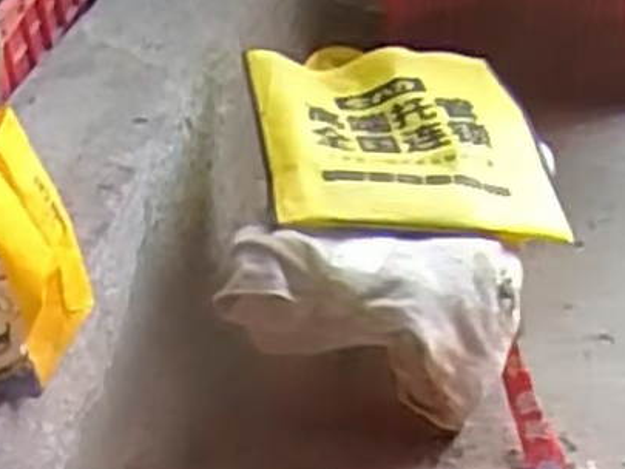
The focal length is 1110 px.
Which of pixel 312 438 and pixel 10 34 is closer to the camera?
pixel 312 438

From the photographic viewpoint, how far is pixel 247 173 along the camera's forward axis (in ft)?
4.294

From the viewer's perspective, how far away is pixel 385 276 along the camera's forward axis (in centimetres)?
103.2

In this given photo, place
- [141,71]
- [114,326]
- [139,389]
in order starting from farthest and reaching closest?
[141,71]
[139,389]
[114,326]

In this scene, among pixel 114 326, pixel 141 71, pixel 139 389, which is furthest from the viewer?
pixel 141 71

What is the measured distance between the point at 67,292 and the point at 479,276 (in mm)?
393

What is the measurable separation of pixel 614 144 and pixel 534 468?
0.649 m

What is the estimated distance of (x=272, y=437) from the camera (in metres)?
1.063

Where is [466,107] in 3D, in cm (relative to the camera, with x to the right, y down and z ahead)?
(16.7, -13.7, 120.0)

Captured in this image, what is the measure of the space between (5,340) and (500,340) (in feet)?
1.497

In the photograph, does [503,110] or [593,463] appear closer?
[593,463]

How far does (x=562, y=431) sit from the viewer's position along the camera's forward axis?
1072 millimetres

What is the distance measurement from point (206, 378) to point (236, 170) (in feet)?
1.007

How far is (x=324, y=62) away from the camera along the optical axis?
4.424 ft

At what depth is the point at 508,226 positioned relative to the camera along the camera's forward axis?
109.5 centimetres

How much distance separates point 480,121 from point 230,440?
0.423 m

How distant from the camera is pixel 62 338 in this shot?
0.837 m

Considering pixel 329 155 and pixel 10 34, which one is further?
pixel 10 34

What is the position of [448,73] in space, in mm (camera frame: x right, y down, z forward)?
(155, -185, 1273)

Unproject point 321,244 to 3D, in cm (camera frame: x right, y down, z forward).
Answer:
(0.8, 0.9, 102.7)

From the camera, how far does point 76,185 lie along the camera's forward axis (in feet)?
3.398

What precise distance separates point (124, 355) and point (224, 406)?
11.2cm

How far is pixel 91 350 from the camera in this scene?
933 millimetres
